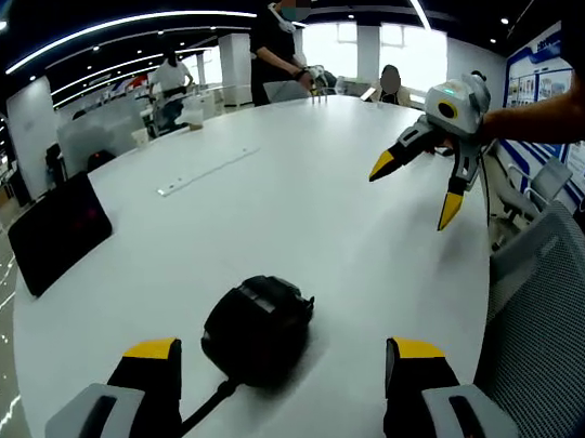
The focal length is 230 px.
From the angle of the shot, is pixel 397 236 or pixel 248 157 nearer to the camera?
pixel 397 236

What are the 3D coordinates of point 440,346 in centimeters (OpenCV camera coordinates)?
(16.1, 13.3, 17.9)

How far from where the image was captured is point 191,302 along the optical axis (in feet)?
0.776

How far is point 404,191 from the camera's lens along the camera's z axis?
431 mm

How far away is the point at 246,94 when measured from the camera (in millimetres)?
5260

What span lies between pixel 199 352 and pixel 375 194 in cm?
38.8

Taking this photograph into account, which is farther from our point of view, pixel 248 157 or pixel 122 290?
pixel 248 157

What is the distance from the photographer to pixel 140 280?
0.851ft

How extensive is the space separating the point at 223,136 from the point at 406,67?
528.0cm

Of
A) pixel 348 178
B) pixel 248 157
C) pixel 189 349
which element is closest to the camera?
pixel 189 349

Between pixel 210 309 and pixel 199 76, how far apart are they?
7.145 m

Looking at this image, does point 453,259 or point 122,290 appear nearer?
point 122,290

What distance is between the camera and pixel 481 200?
410 millimetres

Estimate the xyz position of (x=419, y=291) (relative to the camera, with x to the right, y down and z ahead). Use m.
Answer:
(0.157, 0.086, 0.239)

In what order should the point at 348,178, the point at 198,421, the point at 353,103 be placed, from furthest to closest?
the point at 353,103
the point at 348,178
the point at 198,421

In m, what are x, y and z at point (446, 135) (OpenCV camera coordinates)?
(0.208, -0.117, 0.245)

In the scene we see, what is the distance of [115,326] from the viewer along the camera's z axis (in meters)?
0.199

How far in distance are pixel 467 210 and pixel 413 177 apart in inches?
6.13

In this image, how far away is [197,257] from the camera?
0.294 m

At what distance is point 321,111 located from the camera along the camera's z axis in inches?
44.09

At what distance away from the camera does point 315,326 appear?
0.705 feet

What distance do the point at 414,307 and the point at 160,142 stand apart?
1033mm

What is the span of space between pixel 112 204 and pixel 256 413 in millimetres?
546
